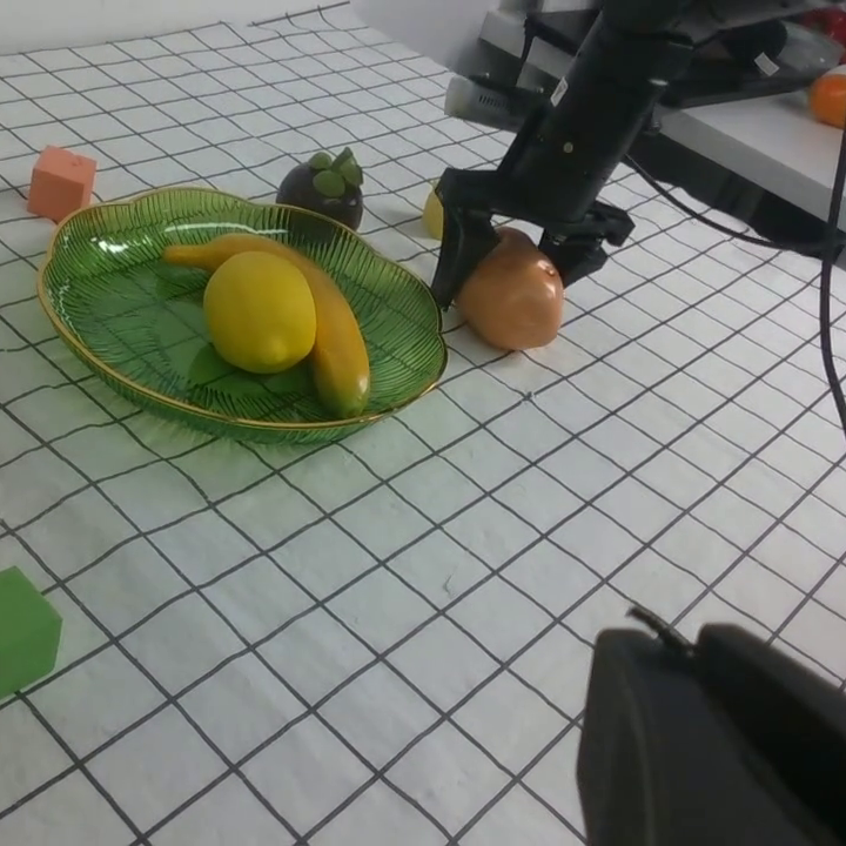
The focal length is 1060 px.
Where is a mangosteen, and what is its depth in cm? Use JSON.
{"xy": [321, 186], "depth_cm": 74.8}
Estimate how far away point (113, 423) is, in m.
0.602
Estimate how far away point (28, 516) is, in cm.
53.4
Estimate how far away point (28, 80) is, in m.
0.940
